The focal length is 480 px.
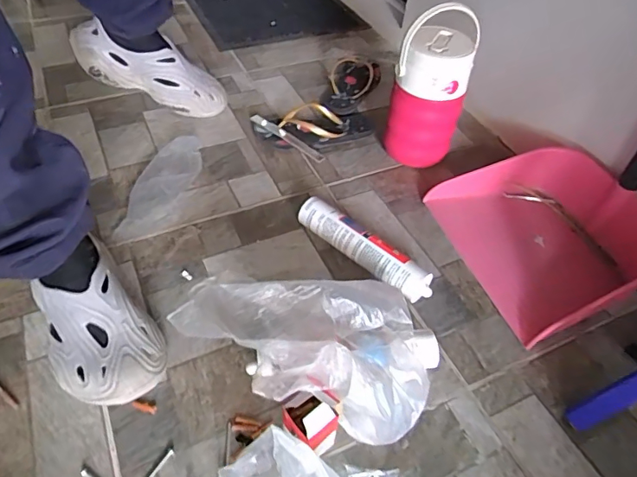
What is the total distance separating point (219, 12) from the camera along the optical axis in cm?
131.1

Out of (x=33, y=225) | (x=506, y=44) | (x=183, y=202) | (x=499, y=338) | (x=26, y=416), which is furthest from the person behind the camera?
(x=506, y=44)

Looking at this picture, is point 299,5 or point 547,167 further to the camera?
point 299,5

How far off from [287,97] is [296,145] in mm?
189

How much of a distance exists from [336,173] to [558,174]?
1.289 feet

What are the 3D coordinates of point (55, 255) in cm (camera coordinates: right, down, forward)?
(-28.3, 1.8, 52.4)

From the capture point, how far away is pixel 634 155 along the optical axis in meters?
0.723

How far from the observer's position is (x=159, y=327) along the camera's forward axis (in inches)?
24.41

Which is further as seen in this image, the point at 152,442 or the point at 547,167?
the point at 547,167

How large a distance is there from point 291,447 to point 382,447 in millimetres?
159

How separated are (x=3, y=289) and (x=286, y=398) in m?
0.445

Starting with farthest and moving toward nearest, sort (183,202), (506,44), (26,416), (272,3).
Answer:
1. (272,3)
2. (506,44)
3. (183,202)
4. (26,416)

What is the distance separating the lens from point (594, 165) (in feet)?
2.599

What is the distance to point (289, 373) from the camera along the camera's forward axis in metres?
0.464

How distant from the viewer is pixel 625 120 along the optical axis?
722 millimetres

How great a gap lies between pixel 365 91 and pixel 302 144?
0.241 m

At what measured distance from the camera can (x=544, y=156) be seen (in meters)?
0.871

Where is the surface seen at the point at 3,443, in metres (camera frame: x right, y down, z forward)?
(-0.340, 0.222, 0.526)

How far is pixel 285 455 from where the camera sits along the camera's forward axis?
0.430 meters

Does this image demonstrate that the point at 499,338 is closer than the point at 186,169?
Yes

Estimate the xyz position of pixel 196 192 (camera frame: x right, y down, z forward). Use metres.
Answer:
(-0.204, -0.077, 0.810)

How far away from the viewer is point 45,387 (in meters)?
0.573

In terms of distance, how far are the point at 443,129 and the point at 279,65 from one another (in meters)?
0.485
